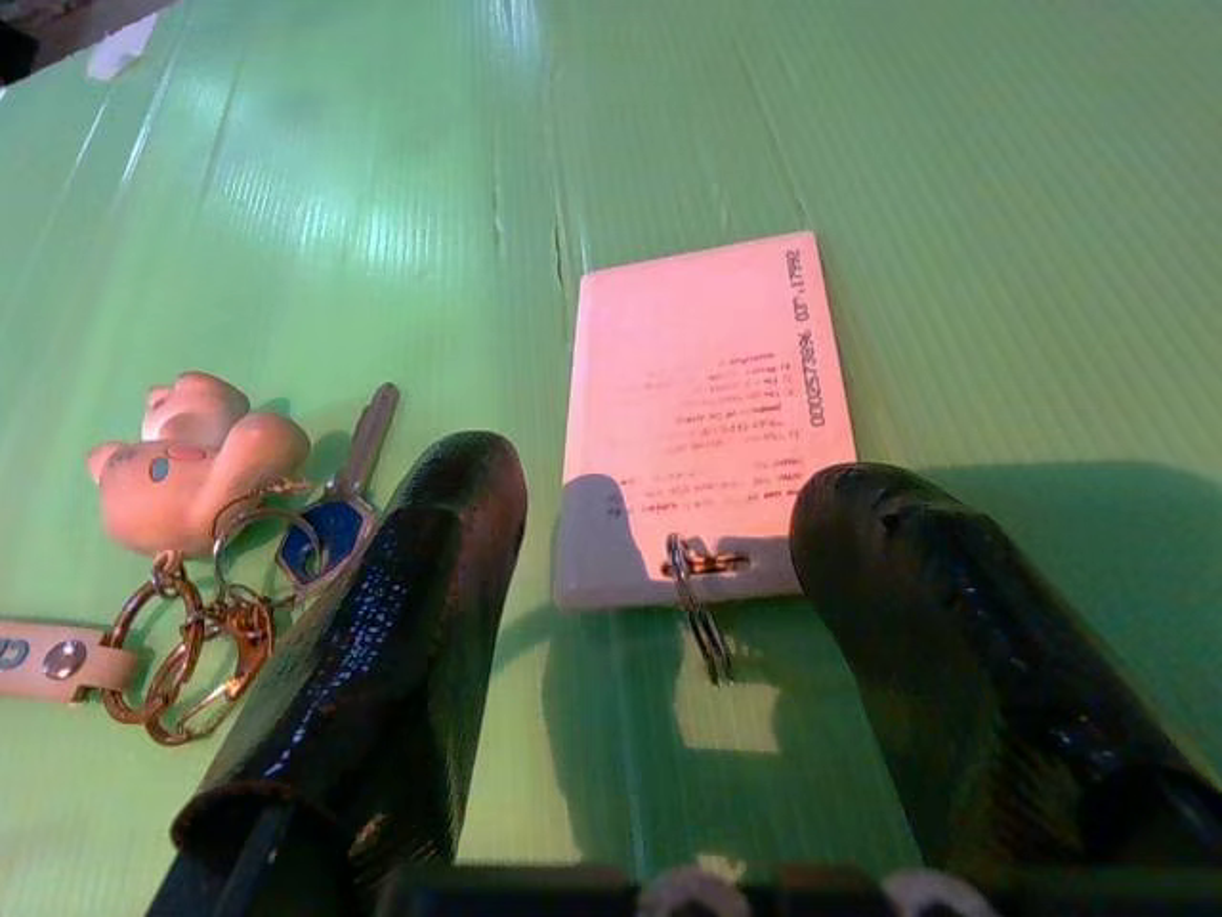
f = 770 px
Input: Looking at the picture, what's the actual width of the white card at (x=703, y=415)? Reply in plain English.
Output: About 5.0 centimeters, judging by the image.
